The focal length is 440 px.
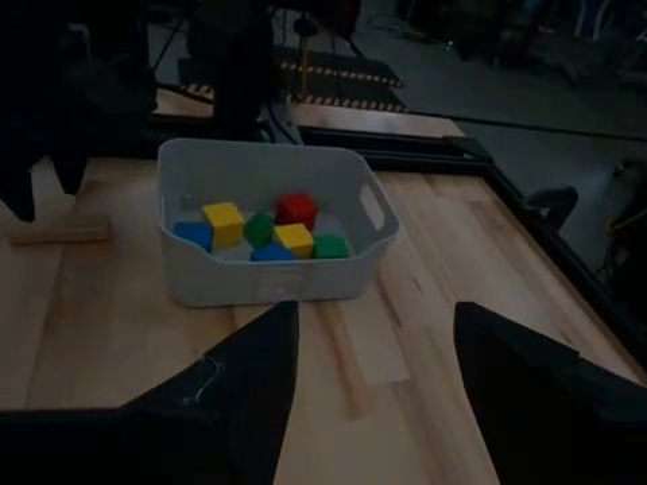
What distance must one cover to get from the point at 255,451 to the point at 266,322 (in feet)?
0.089

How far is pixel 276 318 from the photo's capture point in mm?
94

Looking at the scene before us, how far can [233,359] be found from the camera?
0.075m

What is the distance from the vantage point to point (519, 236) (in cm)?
54.9

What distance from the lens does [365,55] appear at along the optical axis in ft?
11.643

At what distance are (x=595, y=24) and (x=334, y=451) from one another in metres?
5.285

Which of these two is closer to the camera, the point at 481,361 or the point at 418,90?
the point at 481,361

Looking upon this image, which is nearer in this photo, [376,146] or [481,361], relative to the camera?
[481,361]

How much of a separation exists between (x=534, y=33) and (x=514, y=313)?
185.93 inches

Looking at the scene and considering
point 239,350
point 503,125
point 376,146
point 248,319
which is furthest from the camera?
point 503,125

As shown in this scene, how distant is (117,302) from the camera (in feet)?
1.145

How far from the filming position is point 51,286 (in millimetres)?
348

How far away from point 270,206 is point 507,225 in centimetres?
31.2

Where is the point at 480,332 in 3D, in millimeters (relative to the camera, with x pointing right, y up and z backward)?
(32, -18, -89)

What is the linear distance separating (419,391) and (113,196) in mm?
343

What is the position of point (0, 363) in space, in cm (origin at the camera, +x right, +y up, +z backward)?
(-21.4, -8.0, -29.5)

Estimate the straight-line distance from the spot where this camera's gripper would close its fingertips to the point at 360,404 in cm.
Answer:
24.1

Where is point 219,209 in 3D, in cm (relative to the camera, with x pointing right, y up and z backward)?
(-9.6, 3.0, -40.7)

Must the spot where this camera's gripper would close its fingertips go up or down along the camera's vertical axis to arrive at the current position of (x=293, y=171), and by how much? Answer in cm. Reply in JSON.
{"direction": "up", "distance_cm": 9.0}

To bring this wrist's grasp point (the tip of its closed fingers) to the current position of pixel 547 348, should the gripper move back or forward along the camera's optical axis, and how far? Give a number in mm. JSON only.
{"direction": "back", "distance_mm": 31}

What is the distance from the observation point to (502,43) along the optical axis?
4310 mm

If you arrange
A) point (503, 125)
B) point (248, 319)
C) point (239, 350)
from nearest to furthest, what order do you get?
point (239, 350)
point (248, 319)
point (503, 125)

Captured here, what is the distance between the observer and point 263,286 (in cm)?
35.7

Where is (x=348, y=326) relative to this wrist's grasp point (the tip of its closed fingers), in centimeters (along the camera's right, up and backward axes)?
(0.8, -5.4, -27.2)

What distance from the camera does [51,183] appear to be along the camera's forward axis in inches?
17.12

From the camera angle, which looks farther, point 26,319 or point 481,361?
point 26,319

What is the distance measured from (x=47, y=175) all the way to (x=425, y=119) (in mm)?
564
